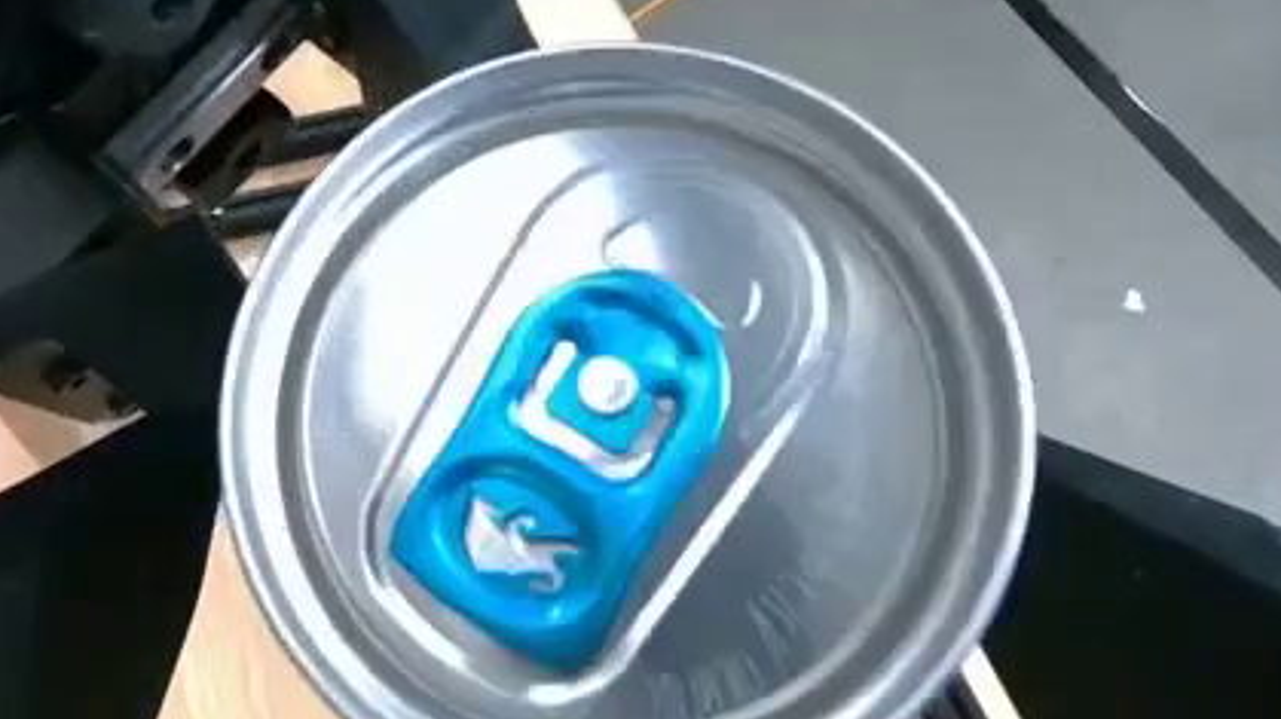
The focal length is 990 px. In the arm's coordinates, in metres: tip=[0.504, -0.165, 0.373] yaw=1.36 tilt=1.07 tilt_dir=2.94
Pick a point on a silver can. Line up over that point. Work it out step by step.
Silver can: at (634, 426)
Where the gripper would land: (593, 437)
Offset right in the picture ≈ -0.002 m
Offset up in the picture ≈ -0.024 m
Picture right, in the arm's axes = (cos(yaw), sin(yaw)) = (cos(1.36), sin(1.36)) = (0.209, 0.978)
Picture up, in the arm's axes = (-sin(yaw), cos(yaw)) = (-0.978, 0.209)
Move = offset right × picture right + offset up × picture up = -0.002 × (0.209, 0.978) + (-0.024) × (-0.978, 0.209) = (0.023, -0.007) m
Goal = tip + move = (0.504, -0.165) + (0.023, -0.007) = (0.527, -0.172) m
Length of the move = √(0.023² + (-0.007)²) = 0.024 m
Lined up to begin with (within 0.02 m)? 0.024 ≥ 0.02, so no
